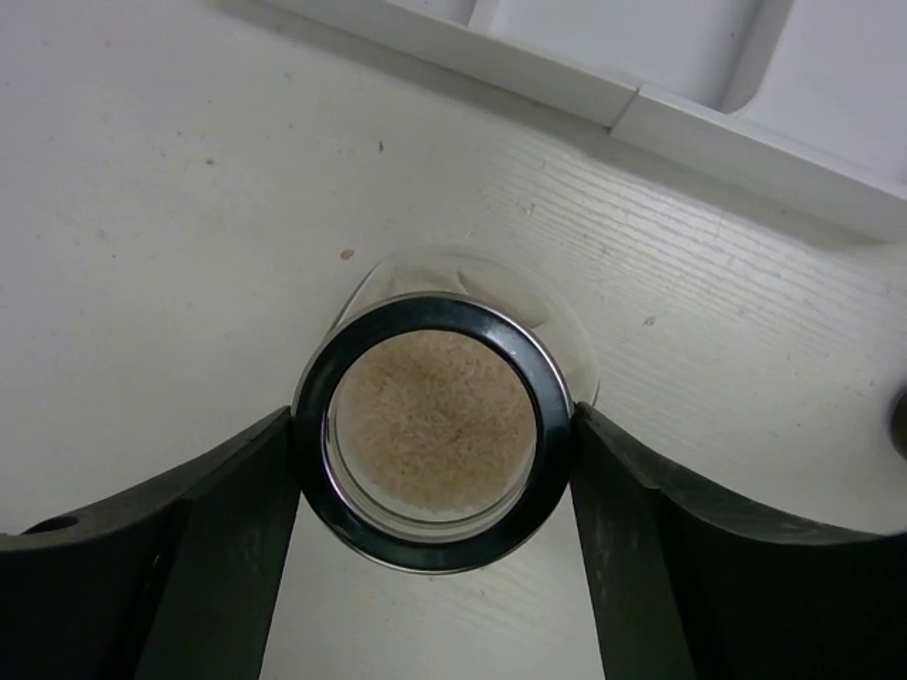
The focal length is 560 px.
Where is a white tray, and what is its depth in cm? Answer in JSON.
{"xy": [775, 98], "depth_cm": 22.5}
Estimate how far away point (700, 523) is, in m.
0.070
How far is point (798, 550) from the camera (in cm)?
4.7
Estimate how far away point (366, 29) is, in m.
0.218
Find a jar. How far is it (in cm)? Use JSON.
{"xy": [442, 383], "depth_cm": 13.4}
